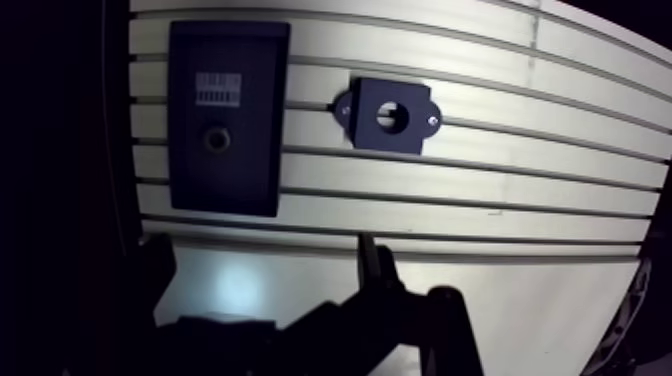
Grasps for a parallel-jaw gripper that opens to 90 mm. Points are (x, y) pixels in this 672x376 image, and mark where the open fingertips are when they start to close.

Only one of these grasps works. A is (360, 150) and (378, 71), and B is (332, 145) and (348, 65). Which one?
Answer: A

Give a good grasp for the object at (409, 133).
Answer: [[403, 155], [404, 76]]

